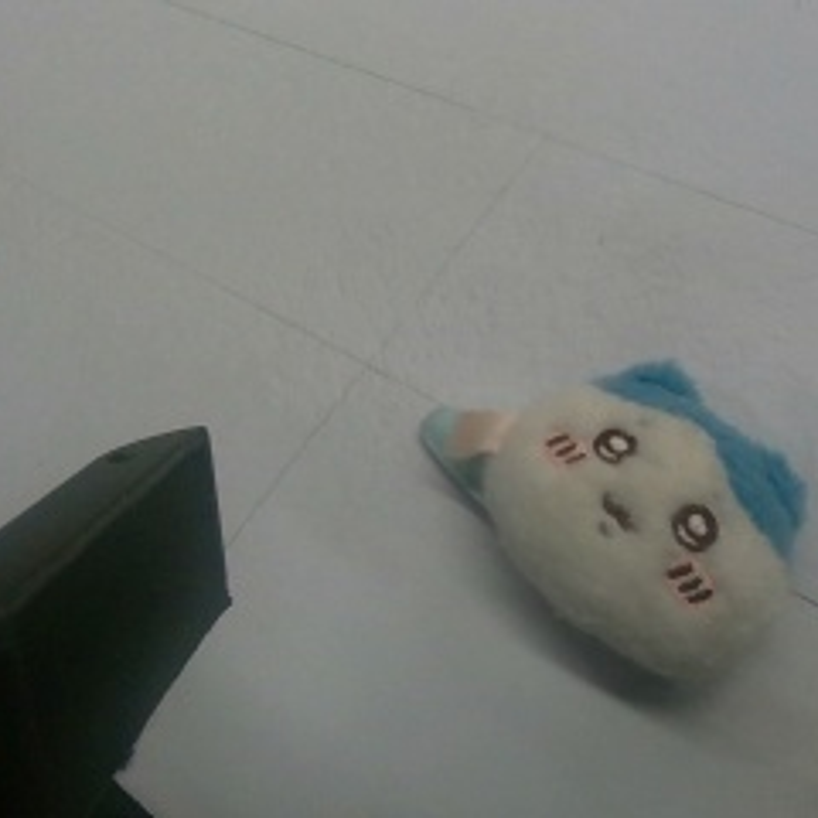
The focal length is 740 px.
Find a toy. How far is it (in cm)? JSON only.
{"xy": [635, 512], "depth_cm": 13.6}
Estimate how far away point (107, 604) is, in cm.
6.8
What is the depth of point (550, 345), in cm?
19.5
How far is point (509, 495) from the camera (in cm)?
14.8
